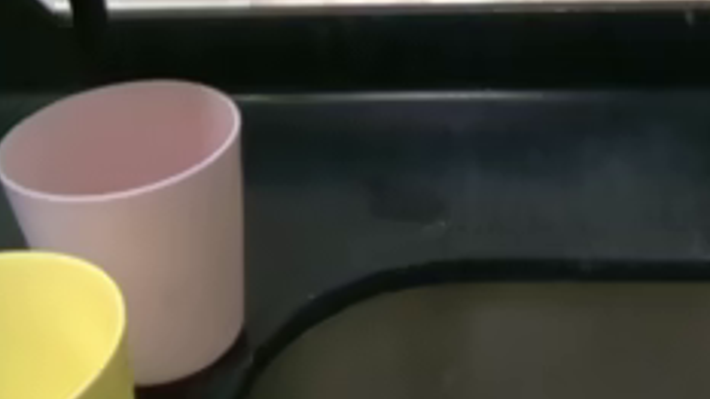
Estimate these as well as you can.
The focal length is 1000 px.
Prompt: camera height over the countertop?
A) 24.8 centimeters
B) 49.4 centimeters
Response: A

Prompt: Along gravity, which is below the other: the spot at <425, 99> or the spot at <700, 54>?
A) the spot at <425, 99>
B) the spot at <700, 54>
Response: A

